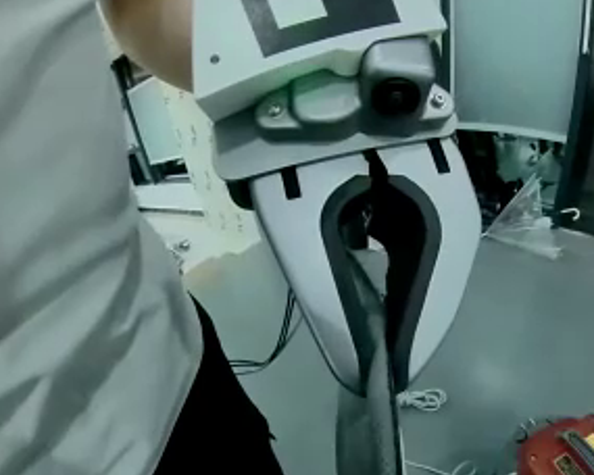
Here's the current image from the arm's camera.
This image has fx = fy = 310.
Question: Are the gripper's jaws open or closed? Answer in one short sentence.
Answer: The gripper's jaws are closed at the tips.

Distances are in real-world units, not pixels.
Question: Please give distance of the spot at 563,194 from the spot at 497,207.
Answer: 0.52 m

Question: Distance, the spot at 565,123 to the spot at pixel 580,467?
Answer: 2.28 m

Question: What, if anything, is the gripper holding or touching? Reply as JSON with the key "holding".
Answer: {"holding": "a long, greyish item hanging down from between the jaws"}

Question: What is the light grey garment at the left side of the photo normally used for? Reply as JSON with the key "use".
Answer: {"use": "wearing as clothing"}

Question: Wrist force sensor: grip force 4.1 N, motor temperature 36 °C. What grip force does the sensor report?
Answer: 4.1 N

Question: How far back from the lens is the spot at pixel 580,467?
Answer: 0.32 m

